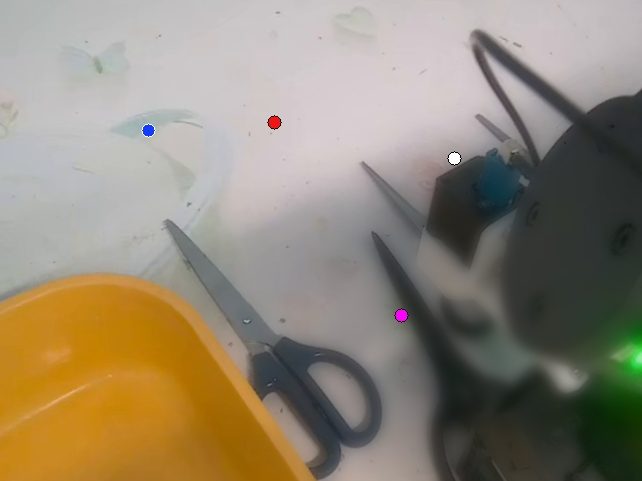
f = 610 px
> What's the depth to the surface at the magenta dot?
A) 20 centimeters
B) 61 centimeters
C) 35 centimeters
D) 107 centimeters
C
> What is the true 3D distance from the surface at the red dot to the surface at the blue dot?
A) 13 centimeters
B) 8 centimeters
B
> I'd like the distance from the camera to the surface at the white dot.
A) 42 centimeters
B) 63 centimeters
A
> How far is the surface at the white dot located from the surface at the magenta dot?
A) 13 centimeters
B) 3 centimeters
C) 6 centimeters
A
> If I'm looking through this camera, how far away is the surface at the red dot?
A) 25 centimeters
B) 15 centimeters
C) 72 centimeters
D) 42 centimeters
D
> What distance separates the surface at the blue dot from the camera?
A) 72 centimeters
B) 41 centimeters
B
